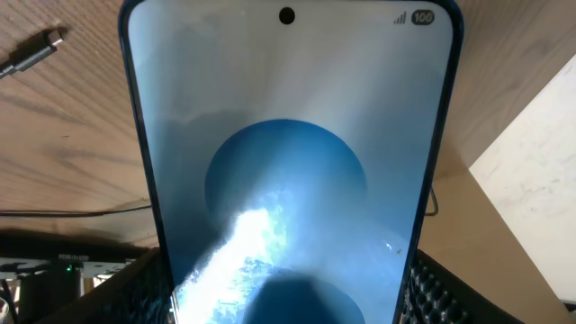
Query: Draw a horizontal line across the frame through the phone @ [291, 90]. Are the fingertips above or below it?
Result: below
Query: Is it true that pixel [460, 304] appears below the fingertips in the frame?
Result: yes
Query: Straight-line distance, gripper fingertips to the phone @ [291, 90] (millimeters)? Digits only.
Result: 57
